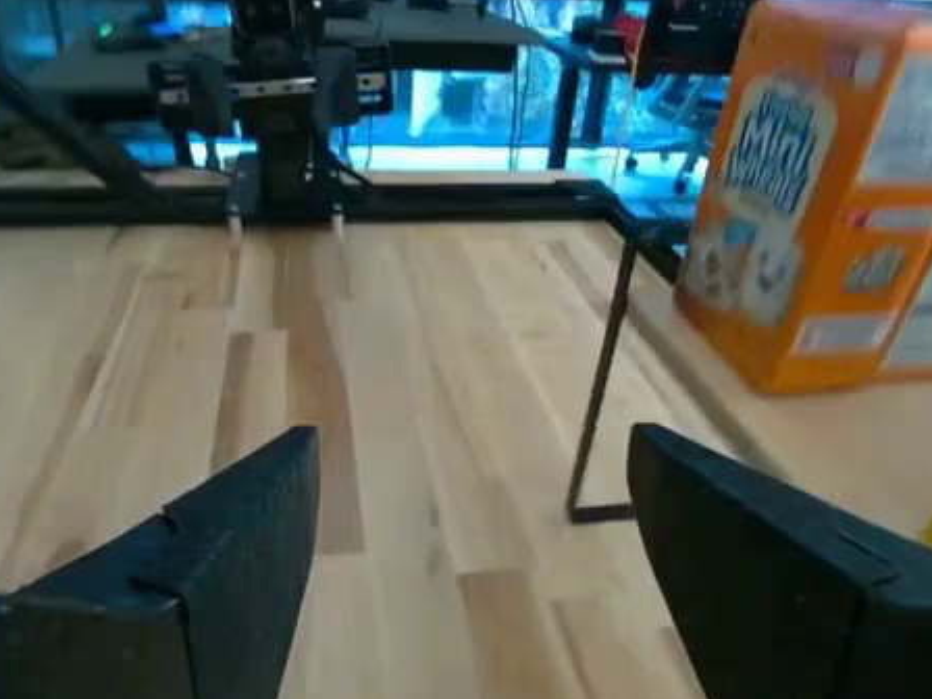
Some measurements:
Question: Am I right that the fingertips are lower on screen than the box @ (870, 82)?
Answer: yep

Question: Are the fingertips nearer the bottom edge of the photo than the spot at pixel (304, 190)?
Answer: yep

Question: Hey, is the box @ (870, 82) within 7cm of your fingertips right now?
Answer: nope

